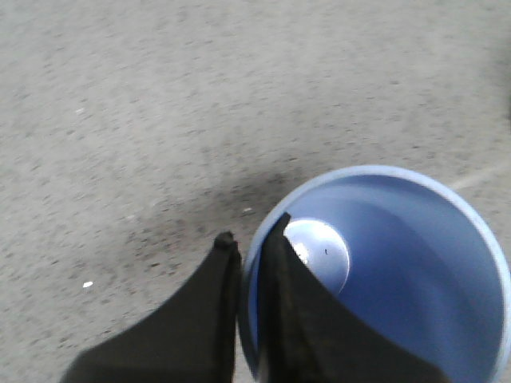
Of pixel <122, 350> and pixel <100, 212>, pixel <122, 350> is higher.
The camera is 10.4 inches above the countertop.
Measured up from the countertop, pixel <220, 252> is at 6.0 inches.
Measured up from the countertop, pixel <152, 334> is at 7.5 inches.
